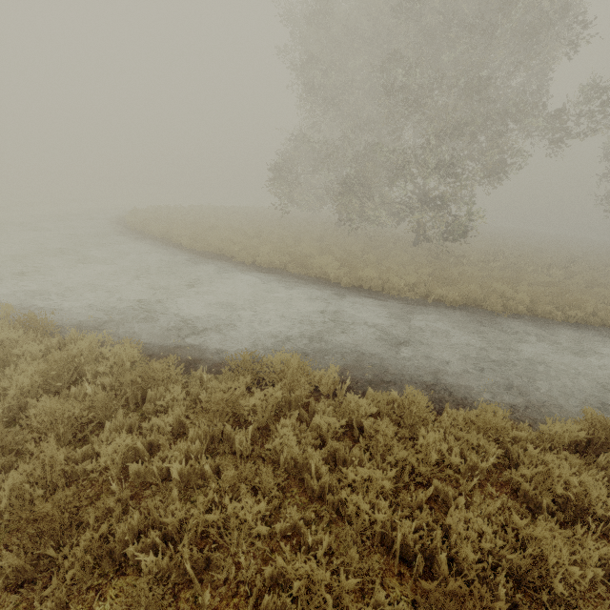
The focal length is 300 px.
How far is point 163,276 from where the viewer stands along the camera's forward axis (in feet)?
35.6

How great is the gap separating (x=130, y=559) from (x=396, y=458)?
293cm

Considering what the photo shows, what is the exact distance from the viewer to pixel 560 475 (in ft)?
11.8

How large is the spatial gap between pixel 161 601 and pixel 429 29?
1909 cm

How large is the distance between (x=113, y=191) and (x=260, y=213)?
3030 centimetres

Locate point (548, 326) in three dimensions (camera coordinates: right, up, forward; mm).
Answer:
(7872, -693, 9859)

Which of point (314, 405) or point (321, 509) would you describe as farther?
point (314, 405)

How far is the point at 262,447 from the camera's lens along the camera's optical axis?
416 centimetres

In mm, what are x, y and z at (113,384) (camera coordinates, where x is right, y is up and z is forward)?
(-3006, -1252, 4797)

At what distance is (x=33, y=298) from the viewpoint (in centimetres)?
801

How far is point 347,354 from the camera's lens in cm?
692

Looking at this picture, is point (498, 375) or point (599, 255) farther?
point (599, 255)

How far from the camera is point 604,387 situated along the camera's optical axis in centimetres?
675

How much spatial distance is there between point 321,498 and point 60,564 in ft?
8.19

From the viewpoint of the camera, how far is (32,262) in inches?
433

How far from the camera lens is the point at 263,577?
276 cm

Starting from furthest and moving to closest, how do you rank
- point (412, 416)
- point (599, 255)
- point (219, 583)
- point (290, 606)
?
point (599, 255), point (412, 416), point (219, 583), point (290, 606)

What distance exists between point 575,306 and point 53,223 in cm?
2529

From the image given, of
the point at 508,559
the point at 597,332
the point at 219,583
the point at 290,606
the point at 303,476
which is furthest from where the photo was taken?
the point at 597,332

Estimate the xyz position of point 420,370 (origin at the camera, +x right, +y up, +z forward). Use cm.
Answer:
(249, -141, 657)

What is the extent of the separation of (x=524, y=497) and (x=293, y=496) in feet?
9.43

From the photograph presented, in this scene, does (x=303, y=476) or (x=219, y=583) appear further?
(x=303, y=476)

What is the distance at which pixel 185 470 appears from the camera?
11.4 ft
